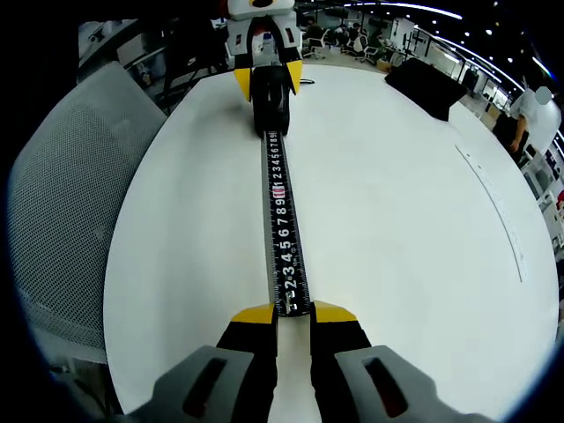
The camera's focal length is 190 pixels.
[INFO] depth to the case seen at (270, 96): 18cm
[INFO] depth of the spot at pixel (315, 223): 16cm
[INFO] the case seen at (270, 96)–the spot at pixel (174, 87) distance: 111cm
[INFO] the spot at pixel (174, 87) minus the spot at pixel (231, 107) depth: 49cm
